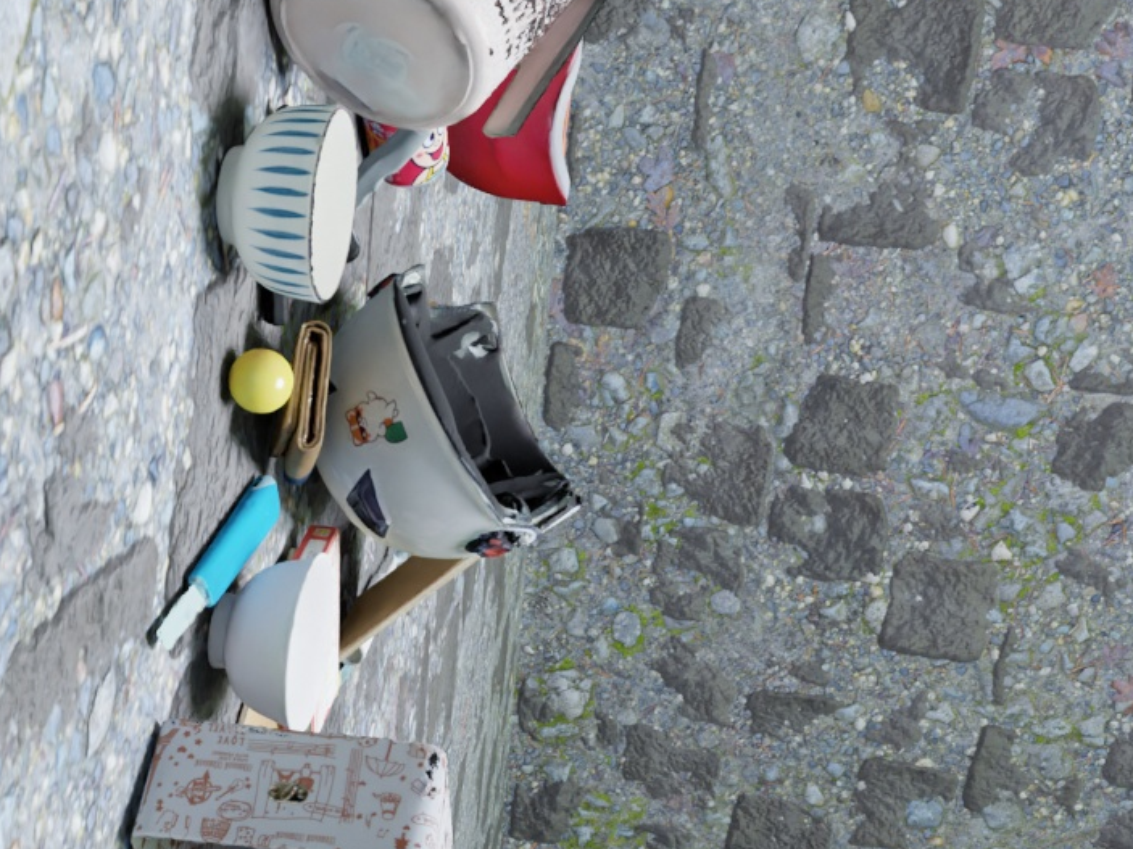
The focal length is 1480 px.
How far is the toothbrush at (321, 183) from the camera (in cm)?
103.2
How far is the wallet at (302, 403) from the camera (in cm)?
99.1
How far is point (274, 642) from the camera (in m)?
0.930
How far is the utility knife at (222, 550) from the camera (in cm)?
92.3
